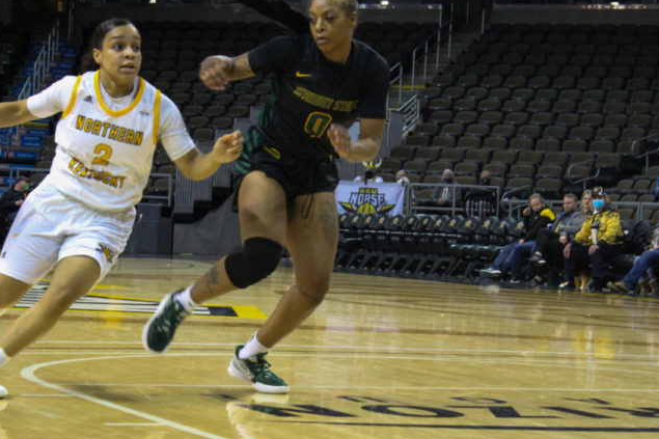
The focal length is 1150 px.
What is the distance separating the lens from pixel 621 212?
17.0 metres

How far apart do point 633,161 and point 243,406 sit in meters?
16.8

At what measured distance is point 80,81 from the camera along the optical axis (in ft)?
15.3

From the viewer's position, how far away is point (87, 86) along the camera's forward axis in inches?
183

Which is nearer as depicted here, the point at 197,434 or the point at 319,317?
the point at 197,434

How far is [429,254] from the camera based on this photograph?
1801 centimetres

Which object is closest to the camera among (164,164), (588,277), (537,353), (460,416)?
(460,416)

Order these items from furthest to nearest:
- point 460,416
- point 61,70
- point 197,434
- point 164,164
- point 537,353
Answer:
point 61,70, point 164,164, point 537,353, point 460,416, point 197,434

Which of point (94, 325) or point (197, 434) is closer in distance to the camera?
point (197, 434)

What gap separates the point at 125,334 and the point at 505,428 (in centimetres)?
332

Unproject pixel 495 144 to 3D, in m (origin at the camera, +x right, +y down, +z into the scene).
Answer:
(3.07, -1.38, 21.44)

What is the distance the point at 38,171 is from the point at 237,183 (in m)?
19.5

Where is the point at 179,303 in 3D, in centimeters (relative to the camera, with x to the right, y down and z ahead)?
(-62, 35, 473)

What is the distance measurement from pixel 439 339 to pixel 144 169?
10.7ft

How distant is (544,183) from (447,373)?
1437 cm

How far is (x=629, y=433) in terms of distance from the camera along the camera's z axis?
402cm

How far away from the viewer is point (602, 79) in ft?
76.6

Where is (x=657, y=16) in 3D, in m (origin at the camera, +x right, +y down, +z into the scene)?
(7.54, -4.68, 26.78)

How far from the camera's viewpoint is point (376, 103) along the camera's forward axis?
4.85 meters

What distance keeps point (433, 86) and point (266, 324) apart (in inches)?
802

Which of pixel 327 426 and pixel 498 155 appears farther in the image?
pixel 498 155

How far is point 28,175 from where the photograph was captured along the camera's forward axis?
2419cm

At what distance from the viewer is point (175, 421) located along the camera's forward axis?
383 cm
